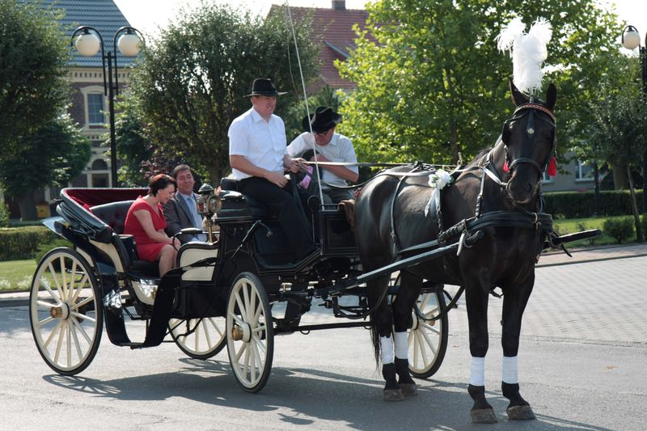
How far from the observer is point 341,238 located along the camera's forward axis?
778 centimetres

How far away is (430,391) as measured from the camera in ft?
24.7

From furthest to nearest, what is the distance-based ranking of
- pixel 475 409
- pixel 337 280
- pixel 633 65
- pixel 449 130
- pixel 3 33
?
1. pixel 633 65
2. pixel 449 130
3. pixel 3 33
4. pixel 337 280
5. pixel 475 409

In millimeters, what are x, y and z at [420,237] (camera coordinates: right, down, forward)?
(715, 160, 6855)

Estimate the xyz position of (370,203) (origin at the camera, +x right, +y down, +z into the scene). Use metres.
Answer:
(0.37, -0.10, 7.52)

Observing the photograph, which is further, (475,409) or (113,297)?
(113,297)

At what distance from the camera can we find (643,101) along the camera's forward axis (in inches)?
993

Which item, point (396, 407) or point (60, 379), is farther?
point (60, 379)

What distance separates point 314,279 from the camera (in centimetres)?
816

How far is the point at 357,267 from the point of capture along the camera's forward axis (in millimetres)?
8305

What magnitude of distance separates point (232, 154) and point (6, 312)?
24.6ft

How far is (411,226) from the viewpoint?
6973mm

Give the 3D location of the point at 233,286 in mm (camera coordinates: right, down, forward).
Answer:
(-751, 593, 7781)

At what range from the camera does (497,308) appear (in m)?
13.6

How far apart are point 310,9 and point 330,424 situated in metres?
20.6

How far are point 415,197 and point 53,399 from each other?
3272mm

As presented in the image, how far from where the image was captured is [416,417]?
6.58 metres

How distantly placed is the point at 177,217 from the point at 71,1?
46.7 metres

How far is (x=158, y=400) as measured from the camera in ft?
24.3

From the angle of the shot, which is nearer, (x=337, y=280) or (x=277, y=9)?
(x=337, y=280)

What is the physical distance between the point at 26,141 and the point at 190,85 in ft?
17.6

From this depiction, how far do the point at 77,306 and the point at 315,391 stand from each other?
2.50 m

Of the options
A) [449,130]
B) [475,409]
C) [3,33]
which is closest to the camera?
[475,409]
